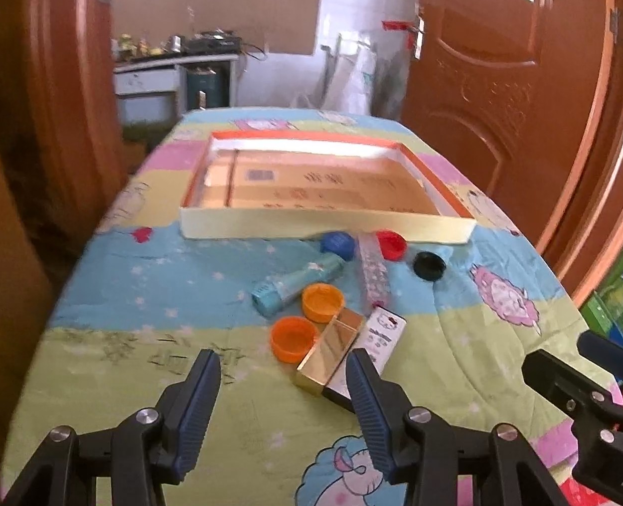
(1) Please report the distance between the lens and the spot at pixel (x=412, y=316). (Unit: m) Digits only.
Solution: 0.226
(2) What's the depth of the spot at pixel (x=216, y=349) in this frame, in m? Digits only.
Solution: 0.183
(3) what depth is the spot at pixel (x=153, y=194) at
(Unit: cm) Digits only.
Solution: 31.7
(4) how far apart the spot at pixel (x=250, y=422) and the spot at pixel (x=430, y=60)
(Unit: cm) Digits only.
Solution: 120.5
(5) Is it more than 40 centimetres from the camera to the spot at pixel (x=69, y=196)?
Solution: no
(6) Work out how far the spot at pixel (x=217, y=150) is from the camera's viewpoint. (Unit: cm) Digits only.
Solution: 42.6
